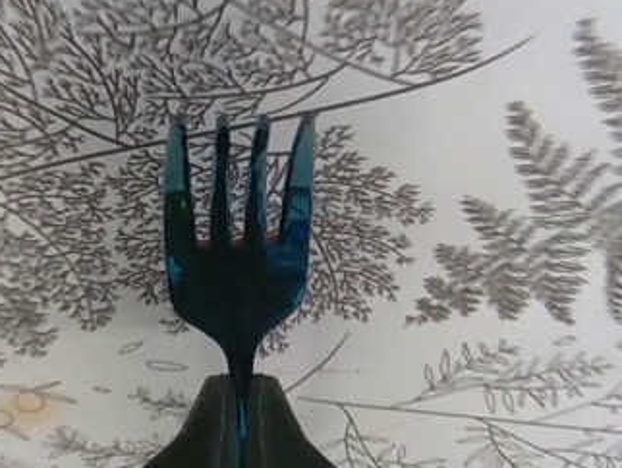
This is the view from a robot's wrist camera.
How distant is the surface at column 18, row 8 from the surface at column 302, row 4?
0.046m.

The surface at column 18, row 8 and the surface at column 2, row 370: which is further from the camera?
The surface at column 2, row 370.

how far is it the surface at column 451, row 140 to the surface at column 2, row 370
0.106m.

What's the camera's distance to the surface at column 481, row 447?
0.203m.

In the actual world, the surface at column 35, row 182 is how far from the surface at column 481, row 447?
0.134m.

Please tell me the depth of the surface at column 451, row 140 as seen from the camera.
0.149m.

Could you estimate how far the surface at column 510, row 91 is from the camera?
0.145m.

